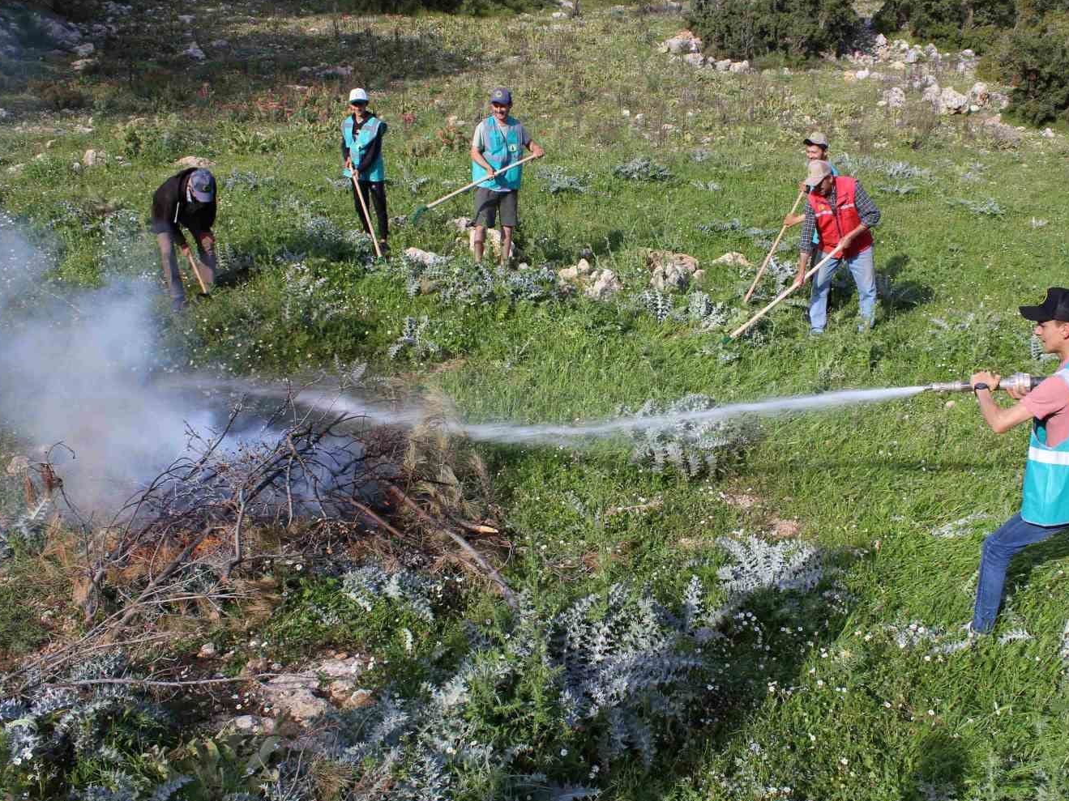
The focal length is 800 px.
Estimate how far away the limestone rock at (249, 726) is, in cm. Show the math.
Edges: (228, 724), (276, 726)
Physical size ≈ 22.8 cm
Size in pixels = √((276 − 228)² + (726 − 724)²) = 48 px
Depth = focal length × physical size / size in pixels = 800 × 22.8 / 48 = 380.0 cm
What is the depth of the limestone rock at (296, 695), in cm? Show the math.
Edges: (264, 699), (327, 700)
Physical size ≈ 31.2 cm
Size in pixels = √((327 − 264)² + (700 − 699)²) = 63 px
Depth = focal length × physical size / size in pixels = 800 × 31.2 / 63 = 396.2 cm
